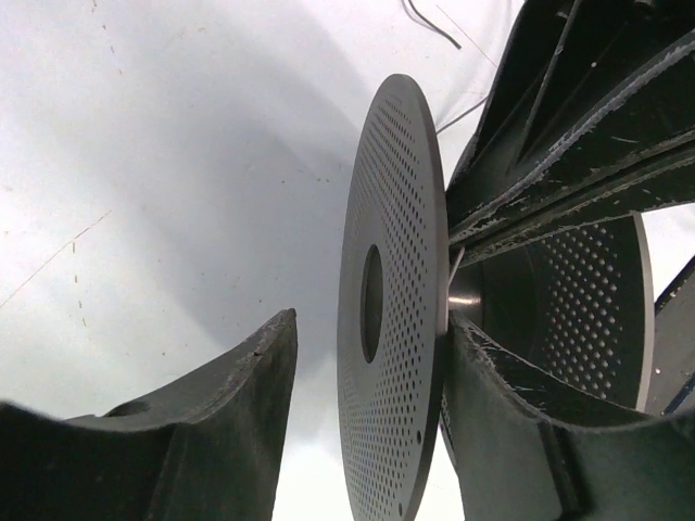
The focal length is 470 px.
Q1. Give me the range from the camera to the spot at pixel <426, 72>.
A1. 0.337 metres.

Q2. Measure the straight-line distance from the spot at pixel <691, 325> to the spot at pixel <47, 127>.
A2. 0.477 metres.

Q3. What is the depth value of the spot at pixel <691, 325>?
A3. 0.349 metres.

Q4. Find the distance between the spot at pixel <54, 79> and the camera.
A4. 0.301 metres.

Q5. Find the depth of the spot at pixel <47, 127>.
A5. 0.298 metres.

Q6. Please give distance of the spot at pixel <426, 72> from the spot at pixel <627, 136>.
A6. 0.269 metres.

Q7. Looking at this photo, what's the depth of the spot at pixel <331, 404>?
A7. 0.308 metres.

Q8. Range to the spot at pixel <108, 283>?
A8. 0.295 metres.

